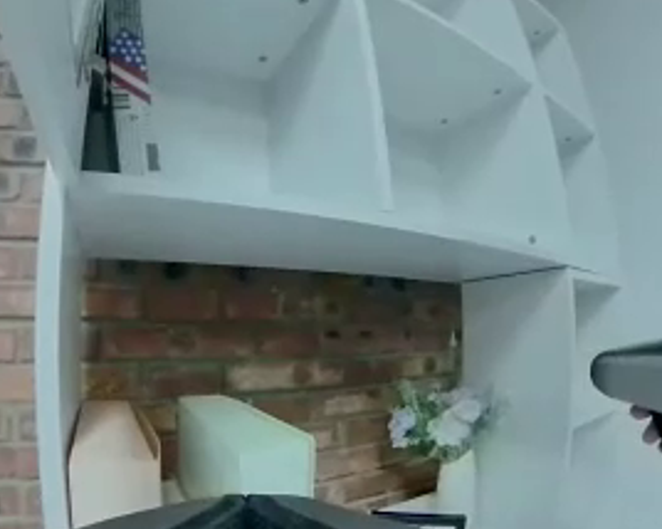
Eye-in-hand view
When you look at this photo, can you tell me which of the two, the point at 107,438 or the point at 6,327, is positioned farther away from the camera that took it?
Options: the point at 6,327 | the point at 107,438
the point at 6,327
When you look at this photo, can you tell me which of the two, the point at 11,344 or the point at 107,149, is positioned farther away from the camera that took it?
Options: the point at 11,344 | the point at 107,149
the point at 11,344
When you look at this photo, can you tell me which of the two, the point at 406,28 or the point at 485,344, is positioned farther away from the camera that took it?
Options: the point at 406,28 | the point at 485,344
the point at 485,344
